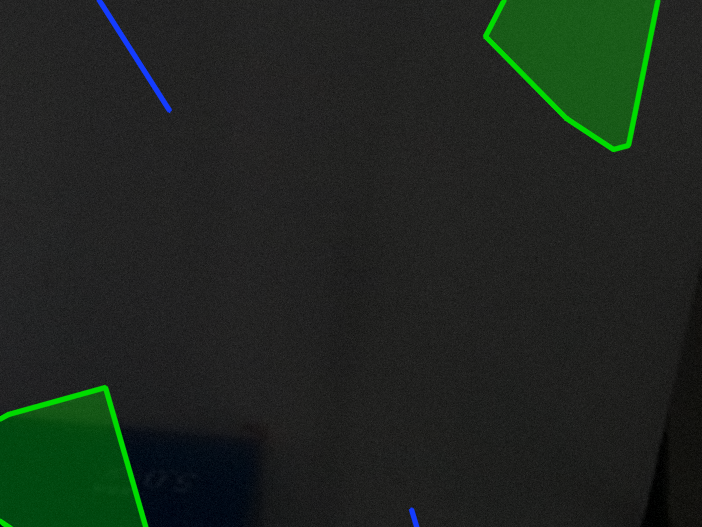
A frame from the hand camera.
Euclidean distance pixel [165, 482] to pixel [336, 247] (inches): 3.8
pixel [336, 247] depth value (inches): 10.1
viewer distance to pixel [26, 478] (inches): 10.0
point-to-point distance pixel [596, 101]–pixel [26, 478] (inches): 8.7
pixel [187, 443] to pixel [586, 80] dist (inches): 7.1
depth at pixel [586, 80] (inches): 9.3
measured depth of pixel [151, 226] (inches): 10.0
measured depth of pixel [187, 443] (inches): 10.9
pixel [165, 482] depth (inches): 10.1
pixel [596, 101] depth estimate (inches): 9.4
